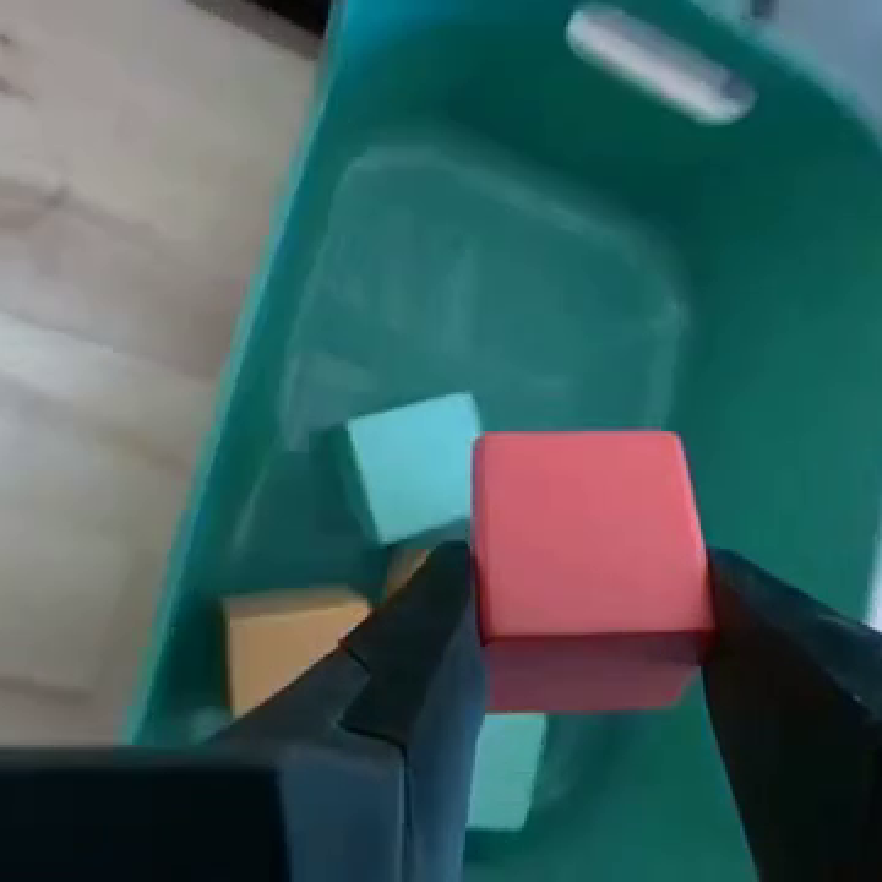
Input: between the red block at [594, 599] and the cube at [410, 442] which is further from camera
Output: cube
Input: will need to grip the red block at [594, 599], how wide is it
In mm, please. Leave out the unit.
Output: 29
